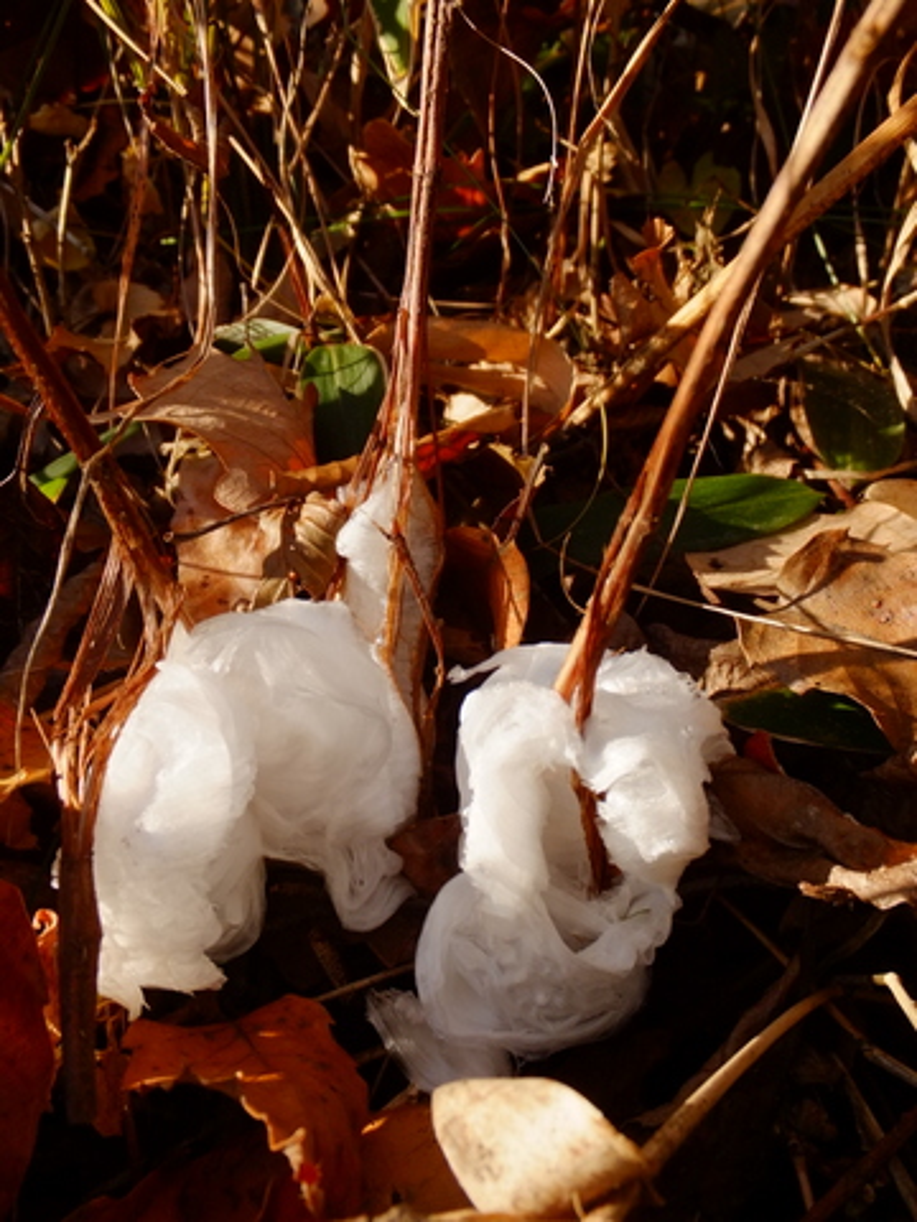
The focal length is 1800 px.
How far into the scene is the white ice crystal at (541, 869), counting from the camera? Tell me briefly. 0.325 m, roughly.
Out of the curled dry leaf at (495, 362) and the large dry leaf at (531, 1146), which is closer in? Answer in a sentence. The large dry leaf is the nearer one.
Give the depth of the green leaf at (699, 523) relative to the camera. Answer in a sentence. It's 0.404 m away.
I'm wondering how far the white ice crystal at (541, 869) is from the green leaf at (699, 523). Answer in a sentence. I'd say 0.110 m.
Check whether the dried stem at (724, 1083) lies at a greater depth than the point at (485, 352). No
Can you estimate how far the point at (113, 749) is from the large dry leaf at (531, 1146)? Answer in a sentence. My estimate is 0.109 m.
what depth is the point at (113, 749) at
Tell me briefly. Approximately 0.334 m.
Find the depth of the point at (497, 821). Answer in a sentence. The camera is 0.325 m from the point at (497, 821).
